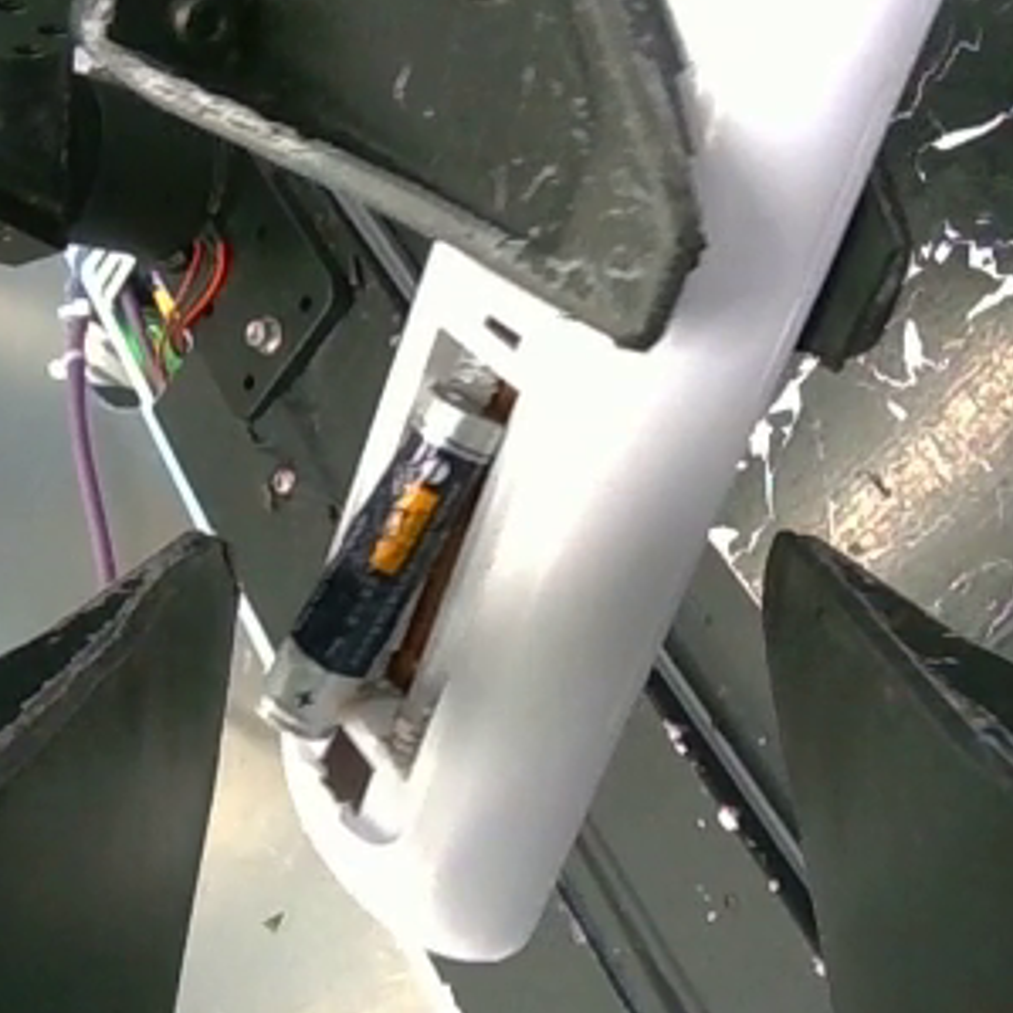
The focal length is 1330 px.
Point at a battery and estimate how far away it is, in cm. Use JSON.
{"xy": [364, 591], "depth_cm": 14.7}
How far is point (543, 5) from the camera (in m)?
0.118
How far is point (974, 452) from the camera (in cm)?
32.6
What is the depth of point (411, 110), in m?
0.132
